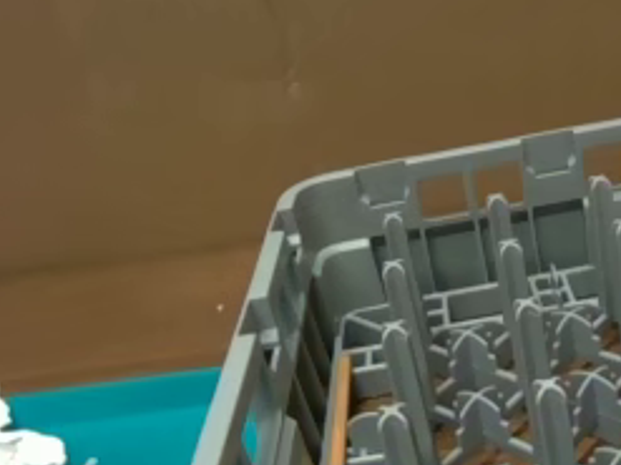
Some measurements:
How far off is the spot at pixel [197, 126] from whoever took this picture, in centimeters? -> ~63.3 centimetres
is the spot at pixel [245, 378] nearer to camera compared to the spot at pixel [577, 96] -> Yes
i need the depth for the spot at pixel [282, 38]
In centimeters, please. -> ~59.1 centimetres
If I'm looking through this camera, how far away is the spot at pixel [189, 38], in centimeters? -> ~60.4 centimetres
Can you tell how far the spot at pixel [209, 302] is from the camera, in centimeters? -> ~58.7 centimetres
